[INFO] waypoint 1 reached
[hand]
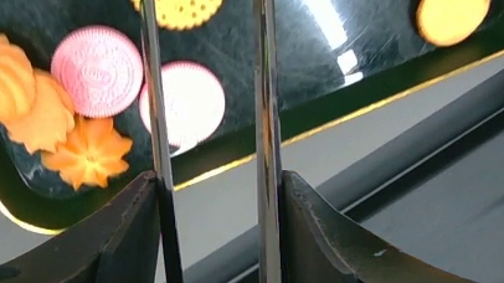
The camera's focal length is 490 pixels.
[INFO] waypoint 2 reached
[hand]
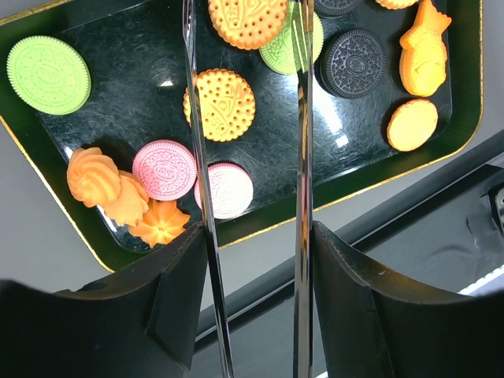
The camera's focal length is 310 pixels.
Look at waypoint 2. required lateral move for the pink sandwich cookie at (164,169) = left
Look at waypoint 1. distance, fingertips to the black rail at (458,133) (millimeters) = 240
